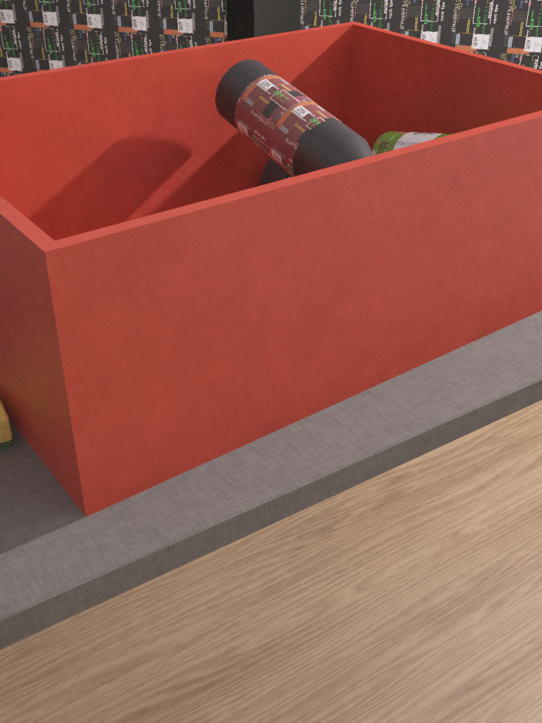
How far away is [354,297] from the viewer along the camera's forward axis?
70.5cm

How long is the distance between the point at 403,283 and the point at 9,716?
107.6 centimetres

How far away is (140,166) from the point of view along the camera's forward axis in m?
0.973

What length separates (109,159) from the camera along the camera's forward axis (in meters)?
0.945

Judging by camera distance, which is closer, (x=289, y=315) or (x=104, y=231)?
(x=104, y=231)

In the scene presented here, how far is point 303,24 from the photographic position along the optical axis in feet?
11.777

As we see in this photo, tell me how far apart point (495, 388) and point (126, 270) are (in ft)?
1.267

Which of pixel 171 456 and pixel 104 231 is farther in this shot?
pixel 171 456

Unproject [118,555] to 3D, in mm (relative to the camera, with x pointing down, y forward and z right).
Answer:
(139, 600, -109)

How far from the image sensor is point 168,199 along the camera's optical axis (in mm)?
1017

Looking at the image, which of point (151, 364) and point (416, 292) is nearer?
point (151, 364)

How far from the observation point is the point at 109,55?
3.841m

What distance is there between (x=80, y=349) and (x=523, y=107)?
1.923 feet

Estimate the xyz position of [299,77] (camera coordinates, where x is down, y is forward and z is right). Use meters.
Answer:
(-0.357, 1.053, 0.036)

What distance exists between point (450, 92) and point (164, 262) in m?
0.550

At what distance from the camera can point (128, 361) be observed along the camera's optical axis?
0.589 m

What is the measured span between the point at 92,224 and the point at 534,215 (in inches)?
19.23

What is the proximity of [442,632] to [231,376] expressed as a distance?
1.061 metres

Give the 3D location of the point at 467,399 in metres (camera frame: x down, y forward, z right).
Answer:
(0.035, 0.762, 0.178)

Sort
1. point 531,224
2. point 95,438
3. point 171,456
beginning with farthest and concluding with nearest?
point 531,224 > point 171,456 > point 95,438

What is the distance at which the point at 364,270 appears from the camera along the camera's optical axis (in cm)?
69.7

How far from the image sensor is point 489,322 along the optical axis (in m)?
0.847

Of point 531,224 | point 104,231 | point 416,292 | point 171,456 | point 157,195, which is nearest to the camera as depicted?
point 104,231
